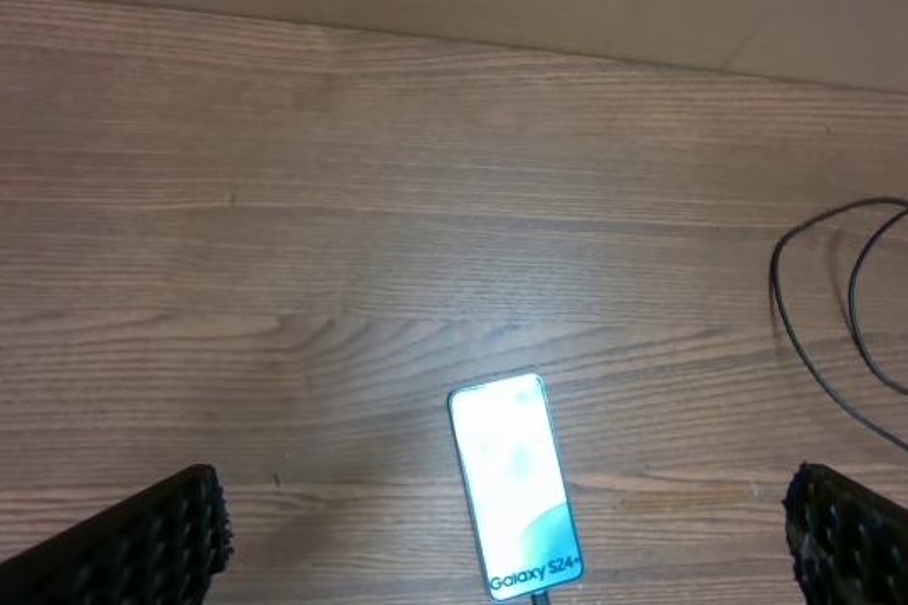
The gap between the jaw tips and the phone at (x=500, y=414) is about 334 mm.
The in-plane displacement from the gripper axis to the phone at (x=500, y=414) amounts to 9 mm right and 192 mm down.
